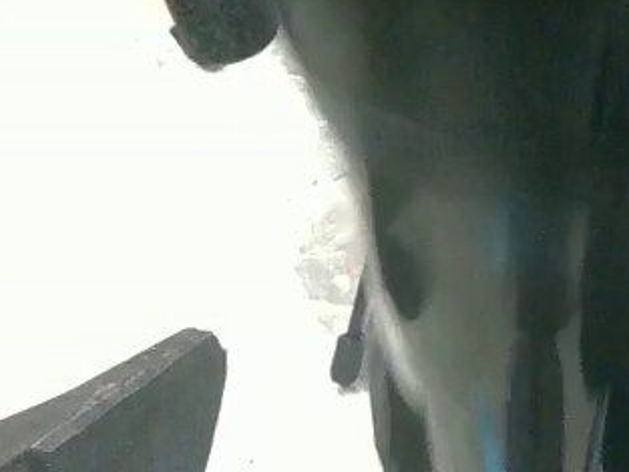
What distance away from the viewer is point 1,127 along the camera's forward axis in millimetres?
486

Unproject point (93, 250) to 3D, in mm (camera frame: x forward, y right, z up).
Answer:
(429, -100, -7)

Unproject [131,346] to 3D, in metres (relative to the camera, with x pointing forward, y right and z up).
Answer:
(0.396, -0.077, -0.048)

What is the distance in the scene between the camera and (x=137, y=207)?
438 mm

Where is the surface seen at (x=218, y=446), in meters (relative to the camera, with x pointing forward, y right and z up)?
(0.362, -0.037, -0.085)

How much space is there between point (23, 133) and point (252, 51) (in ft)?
0.585

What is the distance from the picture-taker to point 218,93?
46.9 cm

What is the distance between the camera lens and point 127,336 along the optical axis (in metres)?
0.400

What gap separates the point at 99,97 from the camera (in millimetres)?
483

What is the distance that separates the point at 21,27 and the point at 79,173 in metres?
0.121

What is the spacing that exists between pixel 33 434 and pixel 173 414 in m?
0.034

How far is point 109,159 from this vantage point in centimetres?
45.8

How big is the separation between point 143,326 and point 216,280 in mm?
37

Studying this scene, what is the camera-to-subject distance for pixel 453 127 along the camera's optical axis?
0.071 meters

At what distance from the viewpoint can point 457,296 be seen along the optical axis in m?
0.087

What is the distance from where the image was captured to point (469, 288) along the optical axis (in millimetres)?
85

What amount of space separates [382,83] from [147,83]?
0.428m

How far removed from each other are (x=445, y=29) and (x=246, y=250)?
0.349 meters
